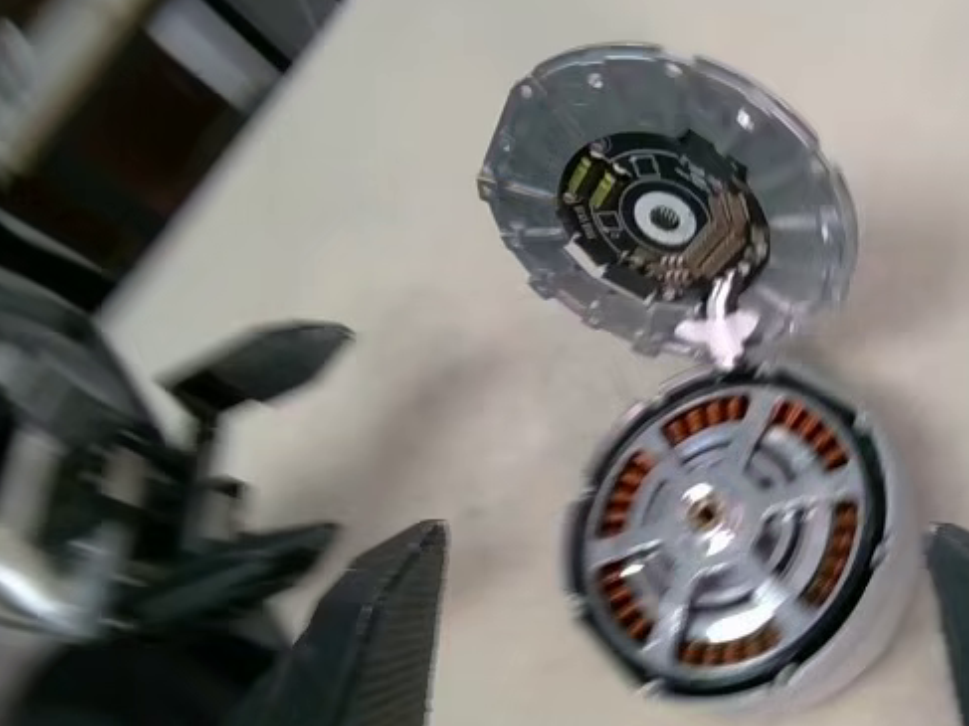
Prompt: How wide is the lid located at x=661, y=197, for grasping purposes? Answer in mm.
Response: 89

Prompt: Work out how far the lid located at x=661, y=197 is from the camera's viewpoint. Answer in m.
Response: 0.187

